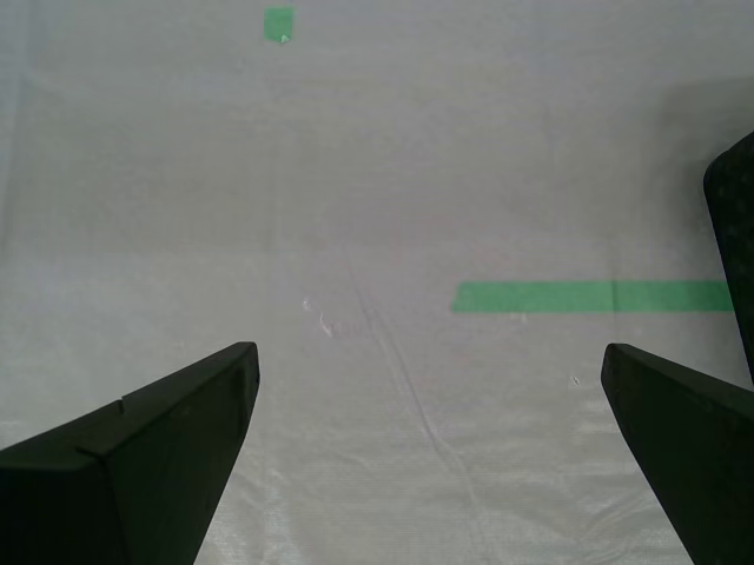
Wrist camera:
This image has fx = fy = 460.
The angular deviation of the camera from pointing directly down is 10°.
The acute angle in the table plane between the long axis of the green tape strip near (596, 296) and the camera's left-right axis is 0°.
